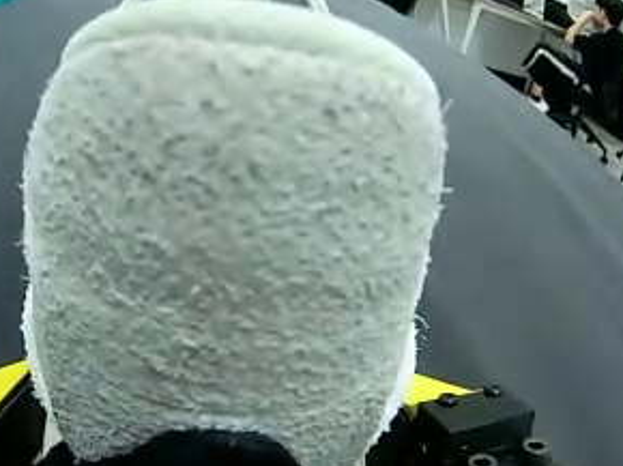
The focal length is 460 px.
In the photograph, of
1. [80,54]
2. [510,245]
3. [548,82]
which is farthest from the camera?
[548,82]

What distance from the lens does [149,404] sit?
5.9cm

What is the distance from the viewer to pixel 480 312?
0.191 meters

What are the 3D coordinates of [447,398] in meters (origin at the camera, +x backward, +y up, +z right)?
(-0.083, -0.032, 0.028)

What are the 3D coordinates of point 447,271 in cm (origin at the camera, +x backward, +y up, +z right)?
(-20.7, -1.9, 6.5)

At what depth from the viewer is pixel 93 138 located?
46mm

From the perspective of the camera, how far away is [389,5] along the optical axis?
1.807 m

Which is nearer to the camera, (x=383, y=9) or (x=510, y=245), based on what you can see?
(x=510, y=245)

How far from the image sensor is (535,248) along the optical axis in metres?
0.245

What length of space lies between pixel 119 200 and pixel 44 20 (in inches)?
19.30

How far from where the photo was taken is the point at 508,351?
0.577ft

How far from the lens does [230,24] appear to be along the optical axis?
1.80 inches

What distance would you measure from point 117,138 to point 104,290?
0.020m

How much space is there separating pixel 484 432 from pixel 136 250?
2.60 inches

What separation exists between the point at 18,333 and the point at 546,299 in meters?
0.233

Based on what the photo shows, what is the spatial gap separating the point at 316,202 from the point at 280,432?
3.5 cm

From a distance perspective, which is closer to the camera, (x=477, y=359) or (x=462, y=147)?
(x=477, y=359)

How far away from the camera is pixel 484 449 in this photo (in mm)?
72

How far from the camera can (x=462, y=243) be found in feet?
0.749

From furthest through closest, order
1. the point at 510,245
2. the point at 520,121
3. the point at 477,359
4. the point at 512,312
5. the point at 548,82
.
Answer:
1. the point at 548,82
2. the point at 520,121
3. the point at 510,245
4. the point at 512,312
5. the point at 477,359

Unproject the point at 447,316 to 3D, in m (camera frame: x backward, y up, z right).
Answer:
(-0.184, -0.035, 0.059)

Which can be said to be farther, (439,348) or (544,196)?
(544,196)

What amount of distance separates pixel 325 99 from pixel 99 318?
0.129ft
